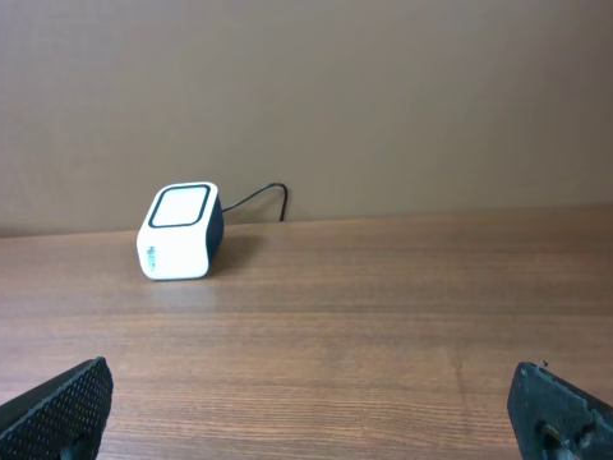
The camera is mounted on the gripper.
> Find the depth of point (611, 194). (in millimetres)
568 mm
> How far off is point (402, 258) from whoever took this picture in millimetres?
498 mm
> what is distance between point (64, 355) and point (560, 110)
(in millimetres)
642 mm
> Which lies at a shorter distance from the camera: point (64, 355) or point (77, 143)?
point (64, 355)
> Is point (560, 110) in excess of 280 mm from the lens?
yes
